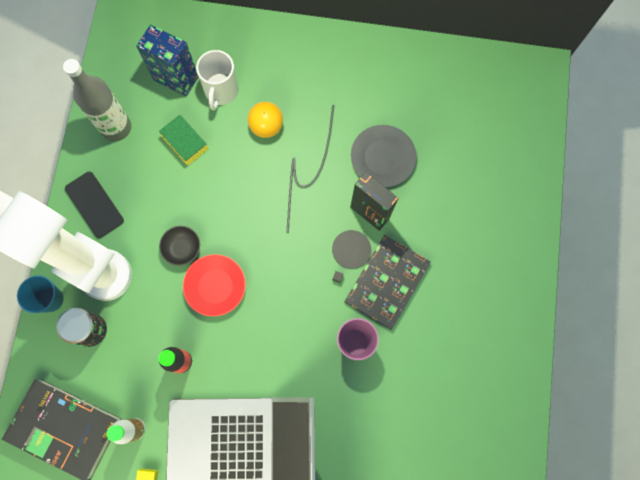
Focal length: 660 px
Is the camera closer to the coaster at (351, 249) than to the surface at (0, 252)?
Answer: Yes.
How far away from the viewer does the plate at (384, 154) sit? Say it as you would aloud.
Answer: One hundred fifty-seven centimetres.
Depth to the cup at (39, 295), please. Say it as you would aloud.
Answer: One hundred forty-eight centimetres.
